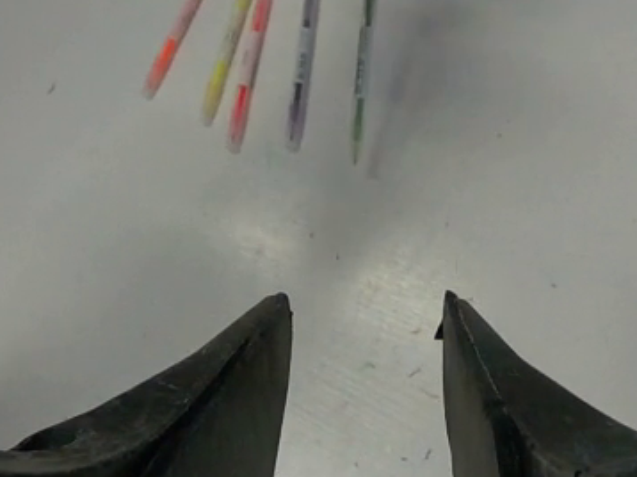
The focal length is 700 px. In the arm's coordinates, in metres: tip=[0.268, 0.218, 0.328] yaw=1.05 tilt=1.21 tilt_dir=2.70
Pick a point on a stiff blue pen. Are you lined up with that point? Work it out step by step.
Stiff blue pen: at (308, 31)
Going straight down, the gripper lands at: (492, 416)
Gap right in the picture ≈ -0.132 m
Gap up in the picture ≈ 0.296 m
Picture right, in the arm's axes = (cos(yaw), sin(yaw)) = (cos(1.05), sin(1.05)) = (0.498, 0.867)
Picture up, in the arm's axes = (-sin(yaw), cos(yaw)) = (-0.867, 0.498)
Move = gap right * picture right + gap up * picture up = -0.132 * (0.498, 0.867) + 0.296 * (-0.867, 0.498) = (-0.322, 0.033) m
Target = tip + move = (0.268, 0.218) + (-0.322, 0.033) = (-0.054, 0.251) m
Length of the move = sqrt((-0.322)^2 + 0.033^2) = 0.324 m
Lined up (within 0.02 m)? 0.324 >= 0.02, so no
